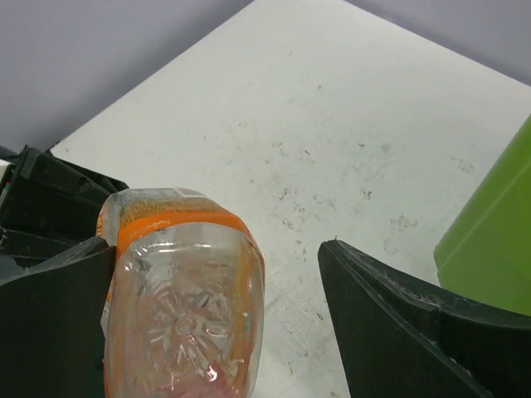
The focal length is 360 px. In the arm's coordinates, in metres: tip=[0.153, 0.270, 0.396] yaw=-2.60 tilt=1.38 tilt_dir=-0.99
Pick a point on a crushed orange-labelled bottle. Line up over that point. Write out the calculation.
Crushed orange-labelled bottle: pixel (184, 304)
Where the gripper would land: (214, 242)
Error right in the picture ≈ -0.013 m
Error up in the picture ≈ -0.024 m
Picture right, in the arm's axes = (cos(yaw), sin(yaw)) = (cos(-2.60), sin(-2.60)) = (-0.857, -0.516)
Picture up, in the arm's axes = (-sin(yaw), cos(yaw)) = (0.516, -0.857)
Move = error right · picture right + error up · picture up = -0.013 · (-0.857, -0.516) + (-0.024) · (0.516, -0.857) = (-0.001, 0.027) m
Goal = tip + move = (0.153, 0.270) + (-0.001, 0.027) = (0.152, 0.297) m
Length of the move = √((-0.001)² + 0.027²) = 0.027 m
Lined up to begin with (within 0.02 m)? 0.027 ≥ 0.02, so no
